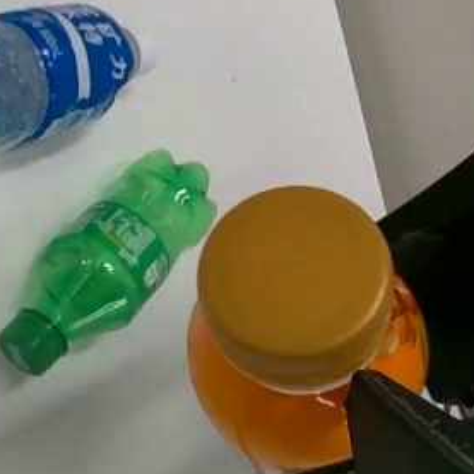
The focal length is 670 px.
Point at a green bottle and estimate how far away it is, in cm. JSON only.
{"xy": [105, 257], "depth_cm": 34.6}
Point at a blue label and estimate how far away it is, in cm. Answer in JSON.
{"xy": [77, 67], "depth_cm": 33.0}
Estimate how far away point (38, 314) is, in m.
0.329
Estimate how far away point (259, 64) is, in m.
0.540
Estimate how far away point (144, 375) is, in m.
0.433
